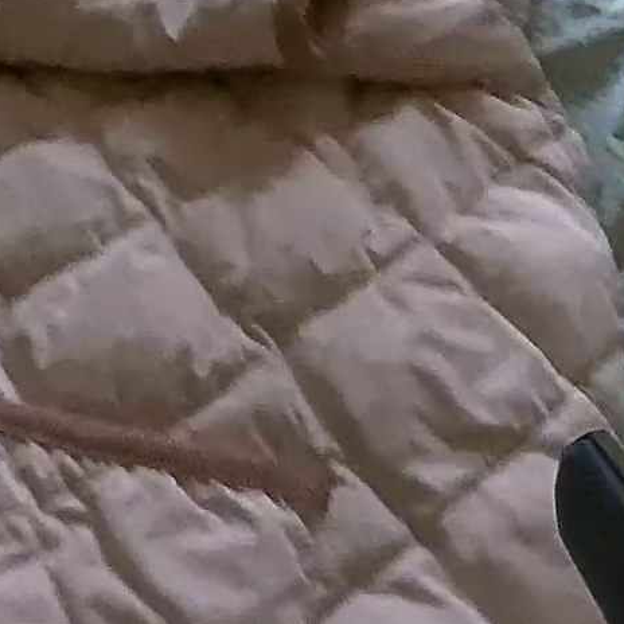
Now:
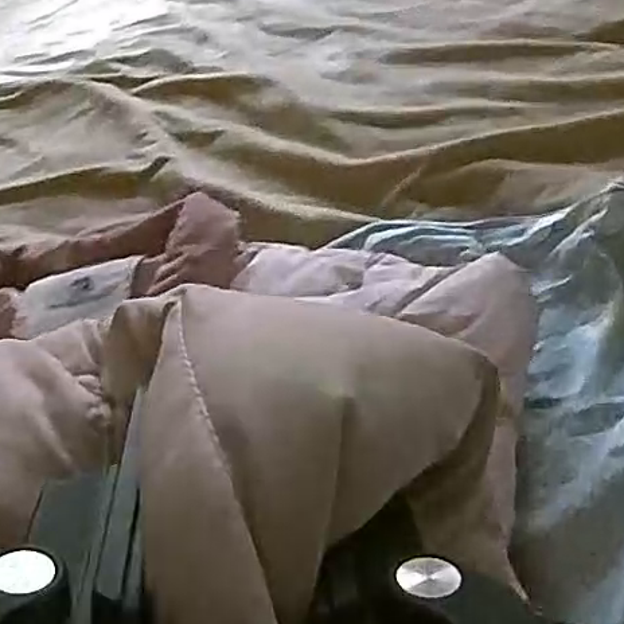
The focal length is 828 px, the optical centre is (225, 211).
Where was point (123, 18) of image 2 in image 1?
out of view
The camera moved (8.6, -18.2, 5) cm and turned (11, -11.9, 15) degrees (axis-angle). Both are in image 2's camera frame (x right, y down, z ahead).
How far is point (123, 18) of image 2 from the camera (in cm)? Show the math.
Same point in image 1: out of view, so can't triangulate
Depth by eye: about 102.3 cm
